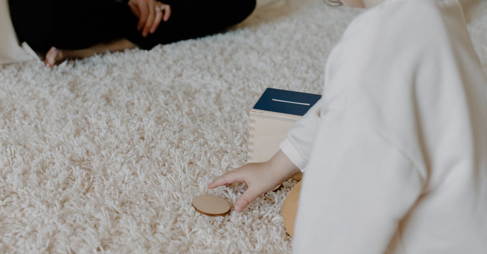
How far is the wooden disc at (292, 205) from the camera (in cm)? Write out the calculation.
Opposite edges: (299, 181), (290, 236)
Real span ~ 9.5 cm
Apparent span = sqrt((299 - 290)**2 + (236 - 181)**2) = 56 px
Focal length ~ 430 px
Depth = focal length * real span / apparent span = 430 * 9.5 / 56 = 72.9 cm
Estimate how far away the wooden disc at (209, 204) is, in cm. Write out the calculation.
Opposite edges: (192, 205), (230, 205)
Real span ~ 6.7 cm
Apparent span = 230 - 192 = 38 px
Depth = focal length * real span / apparent span = 430 * 6.7 / 38 = 75.8 cm
